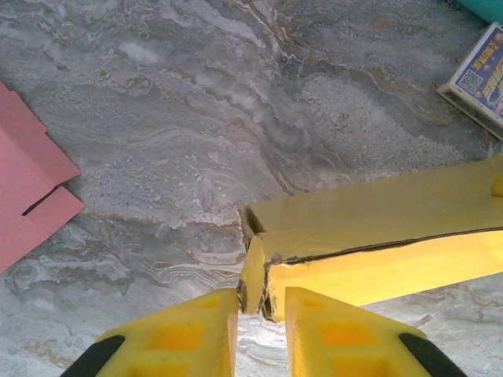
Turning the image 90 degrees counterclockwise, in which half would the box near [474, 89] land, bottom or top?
Top
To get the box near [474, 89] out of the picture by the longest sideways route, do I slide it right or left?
Left
